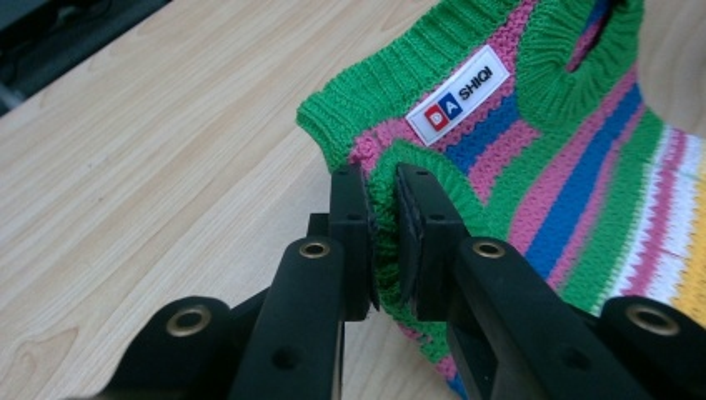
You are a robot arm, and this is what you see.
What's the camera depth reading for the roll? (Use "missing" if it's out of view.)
missing
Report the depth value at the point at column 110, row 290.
roughly 175 millimeters
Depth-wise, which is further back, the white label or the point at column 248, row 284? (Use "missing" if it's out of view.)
the point at column 248, row 284
